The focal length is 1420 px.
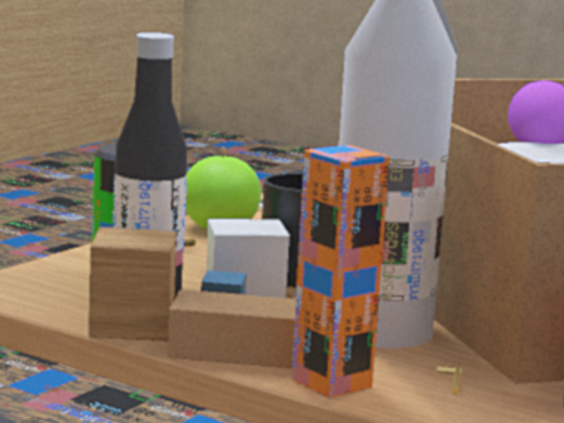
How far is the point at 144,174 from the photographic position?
1.16 m

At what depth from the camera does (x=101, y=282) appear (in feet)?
3.67

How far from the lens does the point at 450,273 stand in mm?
1188

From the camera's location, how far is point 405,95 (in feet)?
3.59

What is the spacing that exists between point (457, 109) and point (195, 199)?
11.10 inches

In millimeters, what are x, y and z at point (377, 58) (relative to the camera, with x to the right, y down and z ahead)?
(73, -117, 1093)

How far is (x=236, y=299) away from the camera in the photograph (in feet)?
3.66

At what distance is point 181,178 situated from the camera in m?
1.18

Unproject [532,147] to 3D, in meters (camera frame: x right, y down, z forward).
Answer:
(0.237, -0.060, 1.351)

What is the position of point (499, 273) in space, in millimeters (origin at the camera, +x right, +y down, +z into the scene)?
(168, 48, 1101)

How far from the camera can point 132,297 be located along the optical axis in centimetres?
112.1

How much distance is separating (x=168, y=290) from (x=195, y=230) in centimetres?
35.2

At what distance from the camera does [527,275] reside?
1059mm

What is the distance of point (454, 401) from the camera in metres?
1.04
